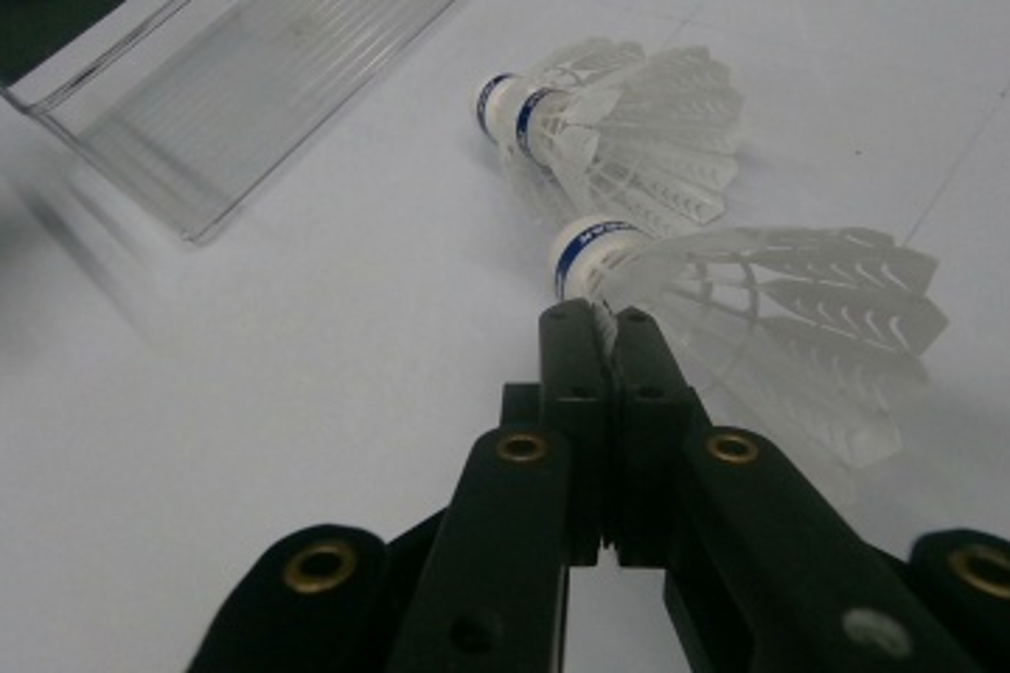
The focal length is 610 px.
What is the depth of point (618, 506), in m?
0.082
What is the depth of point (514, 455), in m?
0.072
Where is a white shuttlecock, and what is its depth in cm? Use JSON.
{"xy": [615, 141], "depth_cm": 19.4}
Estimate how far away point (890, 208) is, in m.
0.186
